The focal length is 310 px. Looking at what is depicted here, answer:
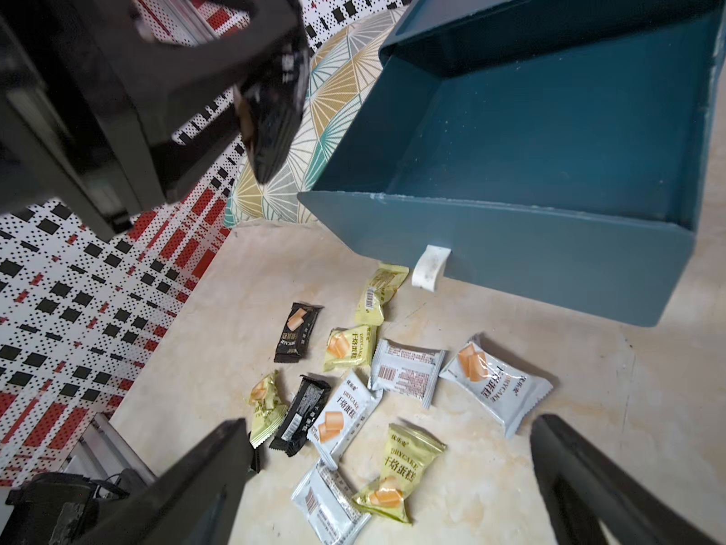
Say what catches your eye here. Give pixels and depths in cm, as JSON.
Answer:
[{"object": "pulled-out teal-blue plastic drawer", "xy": [514, 264], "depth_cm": 13.3}]

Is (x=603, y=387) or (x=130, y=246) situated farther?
(x=130, y=246)

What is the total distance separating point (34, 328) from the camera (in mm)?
570

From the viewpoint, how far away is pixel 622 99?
0.165 meters

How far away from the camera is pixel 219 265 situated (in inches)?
27.30

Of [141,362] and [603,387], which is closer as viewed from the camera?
[603,387]

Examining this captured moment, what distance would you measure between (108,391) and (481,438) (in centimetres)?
72.0

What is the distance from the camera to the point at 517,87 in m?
0.217

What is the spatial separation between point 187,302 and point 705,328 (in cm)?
78.8

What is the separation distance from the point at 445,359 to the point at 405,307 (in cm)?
8.3

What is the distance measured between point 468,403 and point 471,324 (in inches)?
2.96

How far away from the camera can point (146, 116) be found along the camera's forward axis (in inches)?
3.54

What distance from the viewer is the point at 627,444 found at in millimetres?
211

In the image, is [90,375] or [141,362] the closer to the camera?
[90,375]

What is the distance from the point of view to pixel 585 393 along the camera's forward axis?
0.780 ft

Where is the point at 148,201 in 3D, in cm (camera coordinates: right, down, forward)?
(-8.7, -2.7, 13.1)

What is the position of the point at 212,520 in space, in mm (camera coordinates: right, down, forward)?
(-39, 61, 85)

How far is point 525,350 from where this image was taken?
279mm
